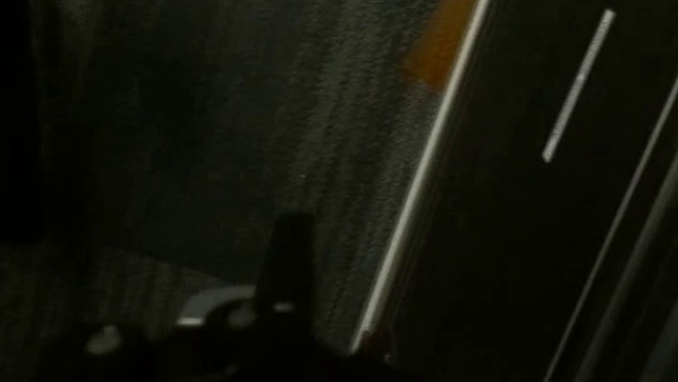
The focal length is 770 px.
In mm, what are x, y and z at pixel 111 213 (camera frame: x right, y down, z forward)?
(-285, 27, 993)

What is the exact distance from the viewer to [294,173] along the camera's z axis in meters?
0.99

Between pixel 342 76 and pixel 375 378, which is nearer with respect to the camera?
pixel 375 378

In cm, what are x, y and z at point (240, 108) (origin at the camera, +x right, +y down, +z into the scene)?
(-12.1, -10.1, 94.9)

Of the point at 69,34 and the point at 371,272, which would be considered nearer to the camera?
the point at 69,34

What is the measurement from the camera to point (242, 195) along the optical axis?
99.6 centimetres

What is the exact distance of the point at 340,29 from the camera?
916mm

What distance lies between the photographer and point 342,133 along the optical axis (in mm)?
966

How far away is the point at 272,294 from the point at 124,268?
94.2 cm

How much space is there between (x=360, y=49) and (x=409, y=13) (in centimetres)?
7.4

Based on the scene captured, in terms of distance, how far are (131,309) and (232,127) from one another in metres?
0.29

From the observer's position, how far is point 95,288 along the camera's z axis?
1.03 metres

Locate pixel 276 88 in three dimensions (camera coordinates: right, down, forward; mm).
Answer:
(-76, -125, 942)

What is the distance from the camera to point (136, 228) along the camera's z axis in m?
1.00

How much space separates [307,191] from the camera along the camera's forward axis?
99.7 cm

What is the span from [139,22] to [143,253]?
0.986ft

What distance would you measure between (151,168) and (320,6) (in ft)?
0.96

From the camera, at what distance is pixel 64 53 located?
0.91 meters

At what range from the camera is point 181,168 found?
977 millimetres

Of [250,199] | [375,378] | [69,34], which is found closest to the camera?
[375,378]

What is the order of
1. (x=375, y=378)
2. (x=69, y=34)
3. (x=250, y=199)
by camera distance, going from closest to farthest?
(x=375, y=378) < (x=69, y=34) < (x=250, y=199)

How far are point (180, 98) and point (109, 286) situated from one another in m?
0.28

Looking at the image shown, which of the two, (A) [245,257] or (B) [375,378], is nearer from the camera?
(B) [375,378]
